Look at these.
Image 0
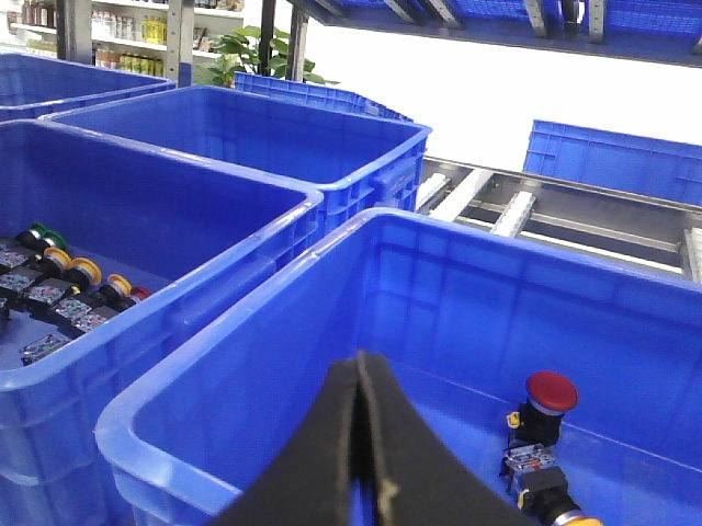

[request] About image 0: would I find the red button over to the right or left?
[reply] Right.
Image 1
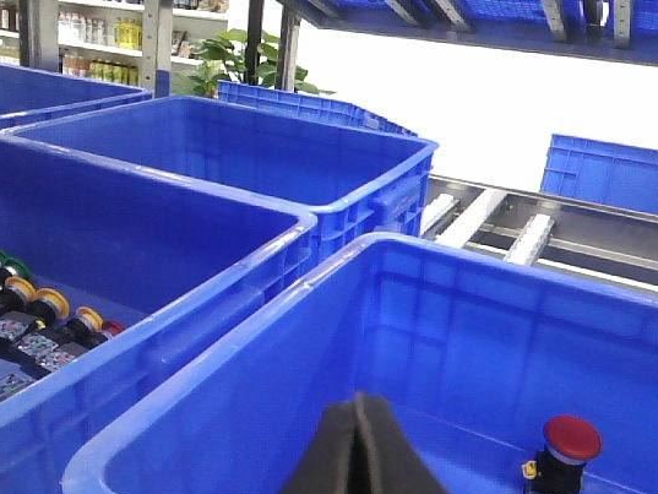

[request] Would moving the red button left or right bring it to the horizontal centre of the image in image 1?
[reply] Left.
